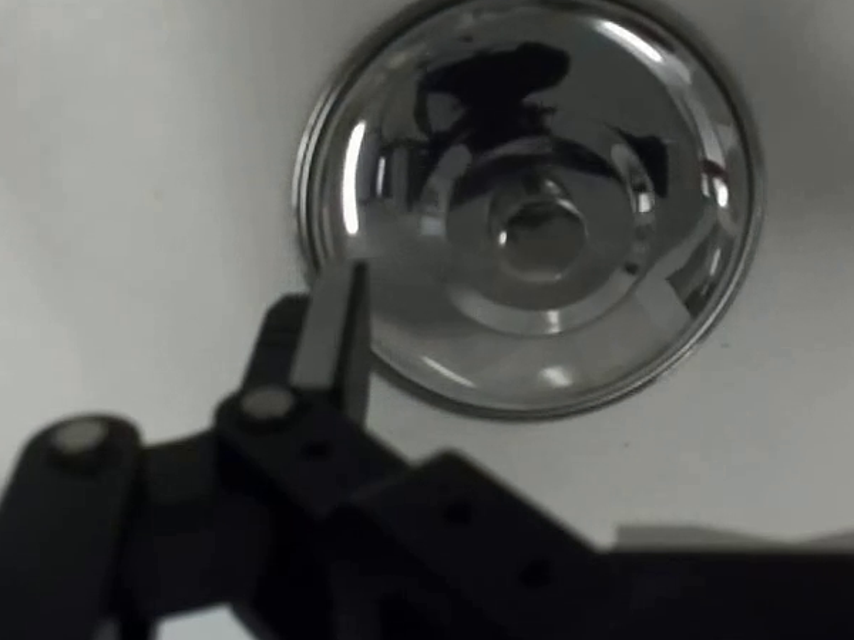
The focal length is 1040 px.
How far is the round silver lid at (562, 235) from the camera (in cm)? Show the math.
True span ~ 9.3 cm
Edges: (404, 14), (661, 372)
Span in the image = sqrt((661 - 404)**2 + (372 - 14)**2) = 441 px
Distance = focal length * true span / span in the image = 1040 * 9.3 / 441 = 21.9 cm
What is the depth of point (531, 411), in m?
0.221
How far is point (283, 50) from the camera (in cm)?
20.0
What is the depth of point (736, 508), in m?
0.234
